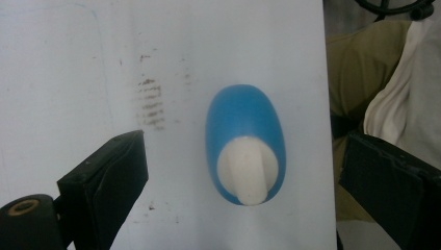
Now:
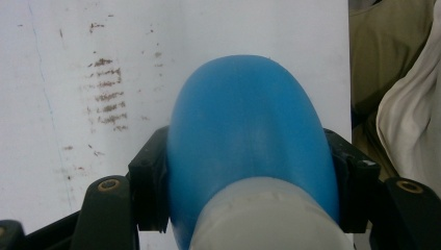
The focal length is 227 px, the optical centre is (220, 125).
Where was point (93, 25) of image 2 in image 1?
[142, 56]
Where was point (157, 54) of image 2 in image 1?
[187, 76]
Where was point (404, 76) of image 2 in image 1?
[383, 88]
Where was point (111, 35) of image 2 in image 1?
[155, 63]
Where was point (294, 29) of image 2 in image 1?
[285, 56]
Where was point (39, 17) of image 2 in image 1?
[106, 51]
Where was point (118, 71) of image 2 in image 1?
[158, 88]
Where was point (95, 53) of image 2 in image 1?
[143, 75]
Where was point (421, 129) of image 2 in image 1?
[400, 132]
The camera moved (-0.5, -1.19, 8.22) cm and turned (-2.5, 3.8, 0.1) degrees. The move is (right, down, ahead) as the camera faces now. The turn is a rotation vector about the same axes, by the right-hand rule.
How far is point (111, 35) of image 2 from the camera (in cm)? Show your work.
Match in image 1: (155, 63)
Lens distortion: small
Without the rotation = (155, 63) rotated by (2.5, -3.8, -0.1) degrees = (137, 51)
Disparity in x = 137 - 111 = 26 px
Pixels from centre = 137 - 220 = -83 px
Depth = (focal length * move right - pixels from centre * move ahead) / disparity = (227 * (-0.5) - (-83) * 8.22) / 26 = (-113.5 - (-682.26)) / 26 = 568.76 / 26 = 21.9 cm
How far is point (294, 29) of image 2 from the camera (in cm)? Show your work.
Match in image 1: (285, 56)
Lens distortion: small
Without the rotation = (285, 56) rotated by (2.5, -3.8, -0.1) degrees = (270, 46)
Disparity in x = 270 - 294 = -24 px
Pixels from centre = 270 - 220 = 50 px
Depth = (focal length * move right - pixels from centre * move ahead) / disparity = (227 * (-0.5) - 50 * 8.22) / (-24) = (-113.5 - 411) / (-24) = -524.5 / (-24) = 21.9 cm
